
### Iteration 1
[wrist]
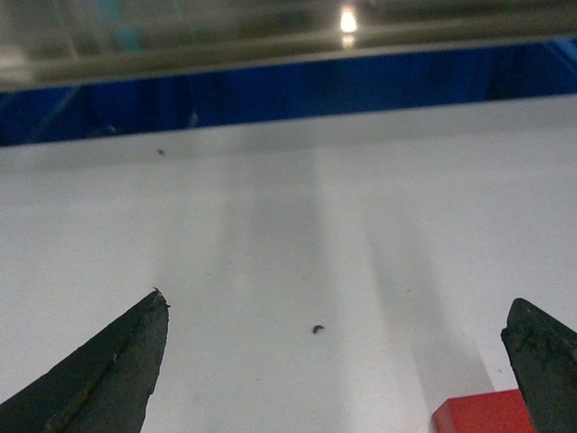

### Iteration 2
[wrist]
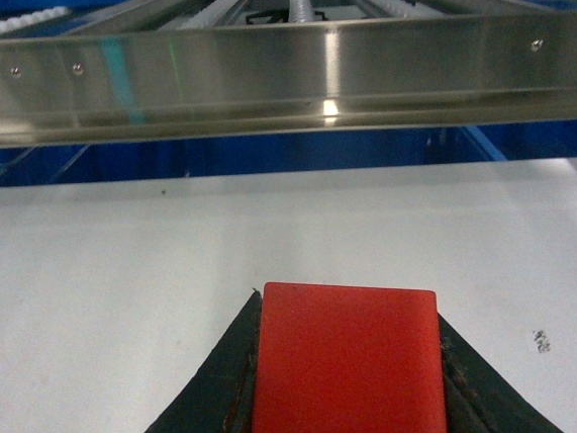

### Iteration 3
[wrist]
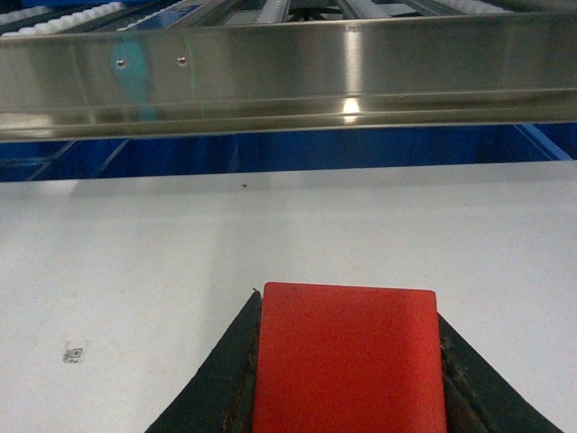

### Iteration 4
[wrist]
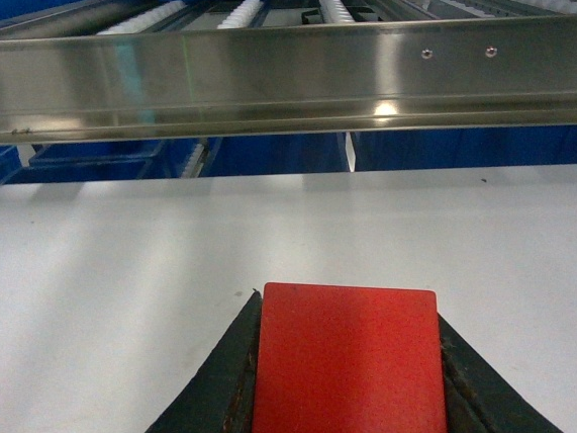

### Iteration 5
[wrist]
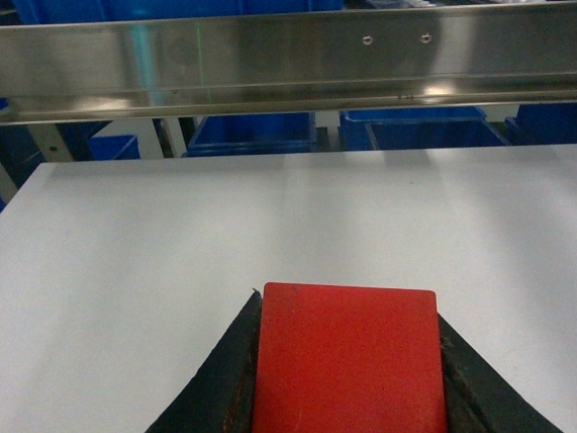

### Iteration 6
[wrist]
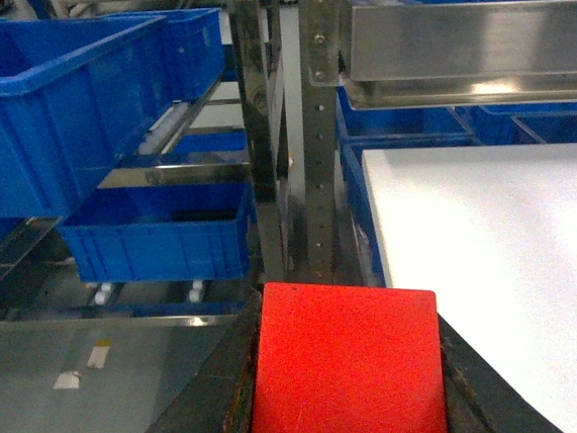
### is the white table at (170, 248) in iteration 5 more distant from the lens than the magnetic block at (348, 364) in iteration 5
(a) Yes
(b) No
a

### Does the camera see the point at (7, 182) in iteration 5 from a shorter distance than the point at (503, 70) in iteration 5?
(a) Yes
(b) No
b

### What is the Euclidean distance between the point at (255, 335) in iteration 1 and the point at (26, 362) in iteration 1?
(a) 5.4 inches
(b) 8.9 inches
a

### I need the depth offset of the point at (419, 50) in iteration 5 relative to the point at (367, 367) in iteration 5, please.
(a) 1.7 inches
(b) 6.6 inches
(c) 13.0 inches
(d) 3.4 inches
c

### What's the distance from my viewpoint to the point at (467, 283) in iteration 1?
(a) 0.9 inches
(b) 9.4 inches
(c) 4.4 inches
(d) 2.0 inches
b

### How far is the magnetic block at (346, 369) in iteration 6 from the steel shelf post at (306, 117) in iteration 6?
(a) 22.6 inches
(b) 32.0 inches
a

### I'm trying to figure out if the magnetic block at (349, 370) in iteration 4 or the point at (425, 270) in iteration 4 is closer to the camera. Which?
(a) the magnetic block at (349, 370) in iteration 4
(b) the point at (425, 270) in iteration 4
a

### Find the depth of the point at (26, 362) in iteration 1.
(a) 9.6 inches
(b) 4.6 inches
a

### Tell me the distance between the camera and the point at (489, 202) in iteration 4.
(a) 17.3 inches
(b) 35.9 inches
a

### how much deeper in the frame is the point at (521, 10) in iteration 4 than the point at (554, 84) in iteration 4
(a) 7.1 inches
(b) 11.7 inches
b

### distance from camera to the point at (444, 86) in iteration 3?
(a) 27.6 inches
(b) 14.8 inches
b

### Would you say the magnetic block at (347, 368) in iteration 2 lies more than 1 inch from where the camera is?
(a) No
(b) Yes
b

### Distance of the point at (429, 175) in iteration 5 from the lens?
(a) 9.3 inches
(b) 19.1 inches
b

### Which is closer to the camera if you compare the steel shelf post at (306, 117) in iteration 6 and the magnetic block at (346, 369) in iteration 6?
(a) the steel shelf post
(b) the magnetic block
b

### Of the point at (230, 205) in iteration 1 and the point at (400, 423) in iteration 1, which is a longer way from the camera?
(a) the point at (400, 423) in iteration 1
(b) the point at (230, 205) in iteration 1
b

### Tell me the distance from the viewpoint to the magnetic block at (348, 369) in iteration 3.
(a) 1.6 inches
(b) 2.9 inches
b

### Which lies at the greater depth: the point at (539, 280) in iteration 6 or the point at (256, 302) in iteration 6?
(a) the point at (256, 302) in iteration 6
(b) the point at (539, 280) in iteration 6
b

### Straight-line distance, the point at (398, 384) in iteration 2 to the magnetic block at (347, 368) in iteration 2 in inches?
0.4 inches.

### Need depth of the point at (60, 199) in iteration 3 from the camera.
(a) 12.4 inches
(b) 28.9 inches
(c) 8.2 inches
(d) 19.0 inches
d

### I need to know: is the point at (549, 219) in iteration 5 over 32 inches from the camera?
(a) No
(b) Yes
a

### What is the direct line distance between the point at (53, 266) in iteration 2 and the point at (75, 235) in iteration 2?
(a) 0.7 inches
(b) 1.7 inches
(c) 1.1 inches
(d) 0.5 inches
b

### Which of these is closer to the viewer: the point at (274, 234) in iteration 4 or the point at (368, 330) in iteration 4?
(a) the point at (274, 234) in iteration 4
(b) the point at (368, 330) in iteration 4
b

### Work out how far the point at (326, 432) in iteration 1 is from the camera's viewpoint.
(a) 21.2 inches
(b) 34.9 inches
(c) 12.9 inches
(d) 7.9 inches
d

